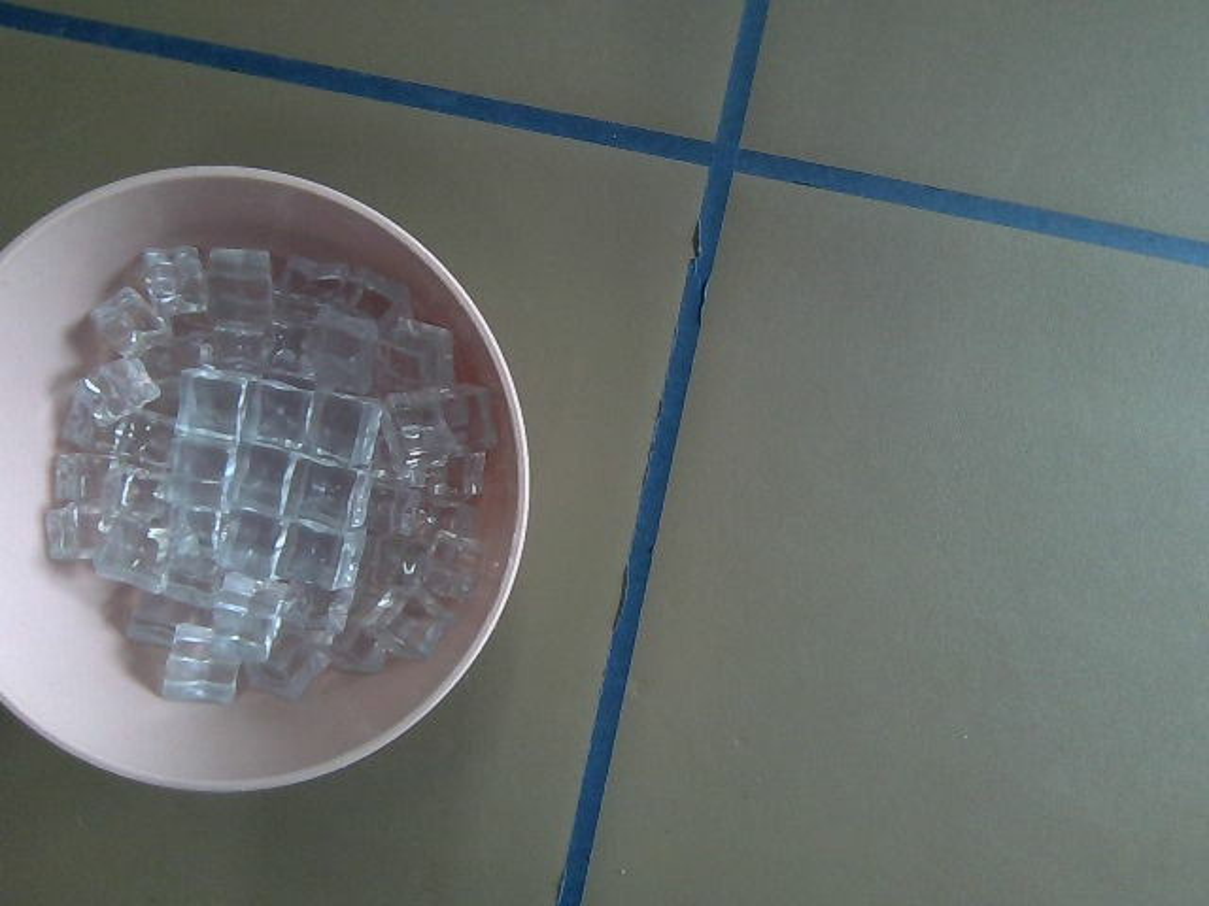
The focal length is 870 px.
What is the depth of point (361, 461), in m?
0.322
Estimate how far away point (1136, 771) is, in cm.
37.5
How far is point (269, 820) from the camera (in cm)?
37.8
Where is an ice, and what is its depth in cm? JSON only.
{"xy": [127, 321], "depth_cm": 32.5}
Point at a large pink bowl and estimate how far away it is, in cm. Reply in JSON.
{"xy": [78, 680], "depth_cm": 31.1}
